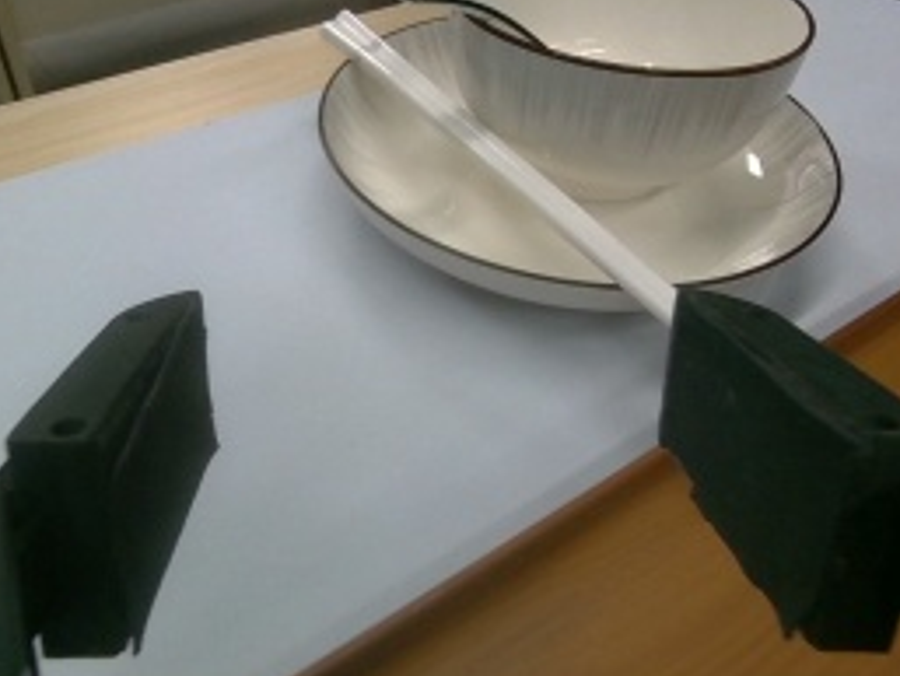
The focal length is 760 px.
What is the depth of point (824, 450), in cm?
6.7
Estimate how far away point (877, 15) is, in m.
0.417
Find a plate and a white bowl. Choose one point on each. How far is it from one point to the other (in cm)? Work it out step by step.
Plate: pixel (716, 229), depth ≈ 26.3 cm
White bowl: pixel (677, 36), depth ≈ 28.3 cm
Difference across the image ≈ 7.4 cm
Depth difference = 28.3 - 26.3 = 2.0 cm
Straight-line distance = √(difference across the image² + depth difference²) = √(7.4² + 2.0²) = 7.7 cm
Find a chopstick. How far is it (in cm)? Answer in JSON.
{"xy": [344, 29], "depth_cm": 29.8}
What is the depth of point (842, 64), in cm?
37.5
